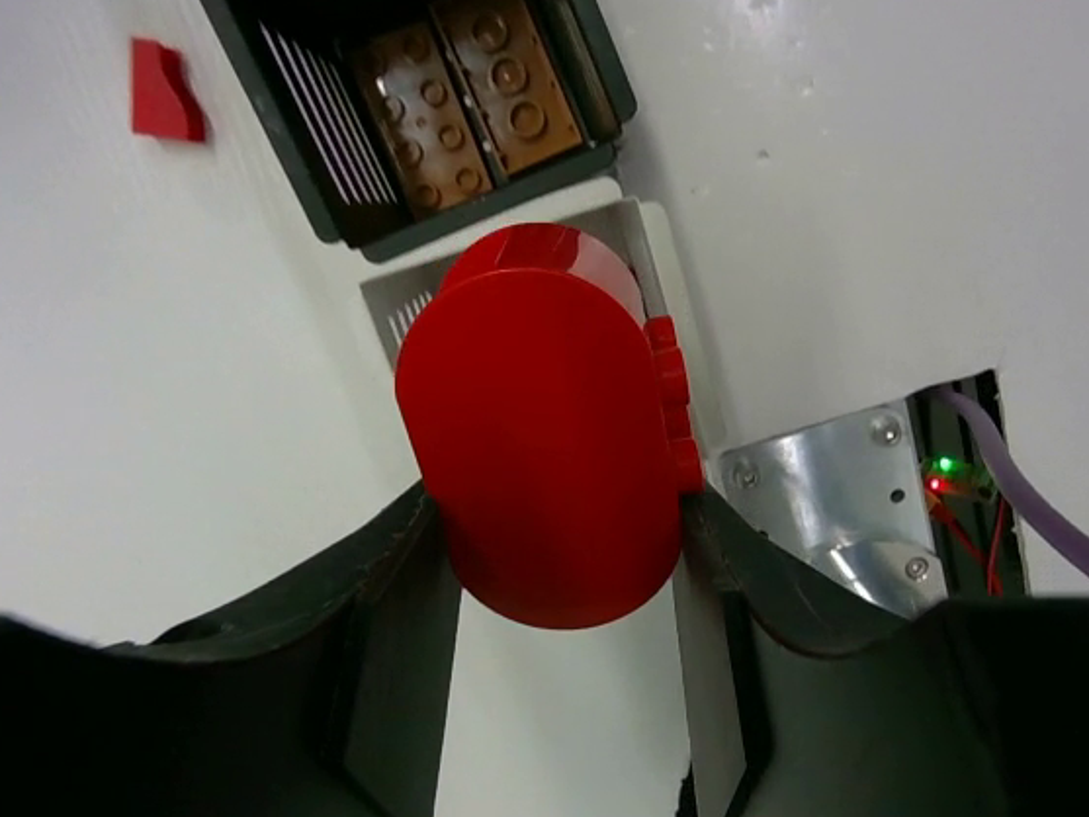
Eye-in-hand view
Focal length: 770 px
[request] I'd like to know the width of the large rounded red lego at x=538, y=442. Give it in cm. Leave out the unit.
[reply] 4.5
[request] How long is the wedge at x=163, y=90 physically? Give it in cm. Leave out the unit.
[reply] 3.2
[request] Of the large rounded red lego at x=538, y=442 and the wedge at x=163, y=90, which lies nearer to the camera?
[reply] large rounded red lego
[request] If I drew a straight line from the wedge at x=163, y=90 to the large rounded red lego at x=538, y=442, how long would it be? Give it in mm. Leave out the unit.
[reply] 230
